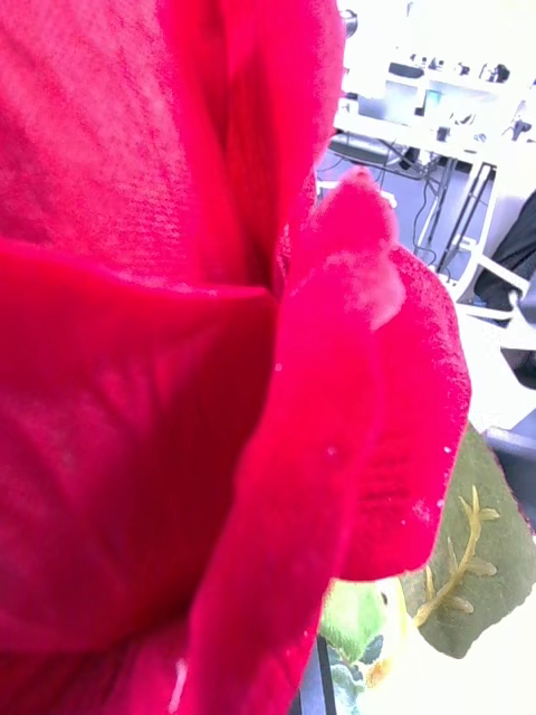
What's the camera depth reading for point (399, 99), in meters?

Approx. 2.79 metres

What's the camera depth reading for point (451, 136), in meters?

Approx. 2.57 metres

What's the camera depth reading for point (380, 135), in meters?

Approx. 2.84 metres

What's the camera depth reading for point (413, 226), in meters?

Approx. 3.24 metres

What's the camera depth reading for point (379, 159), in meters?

Approx. 3.21 metres

